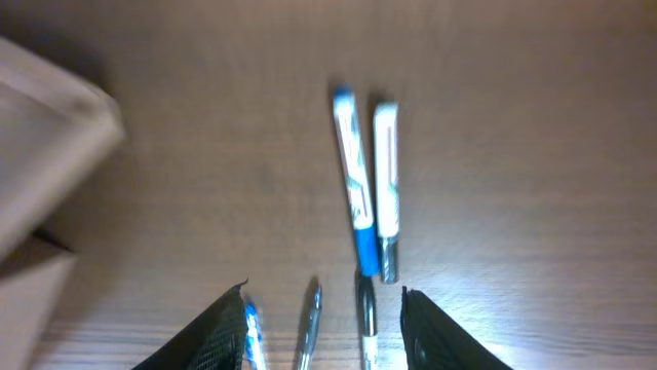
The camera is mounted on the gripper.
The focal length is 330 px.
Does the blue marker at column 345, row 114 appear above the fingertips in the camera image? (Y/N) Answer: Y
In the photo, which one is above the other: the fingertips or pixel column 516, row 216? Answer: pixel column 516, row 216
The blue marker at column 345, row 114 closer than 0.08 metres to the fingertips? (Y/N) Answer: N
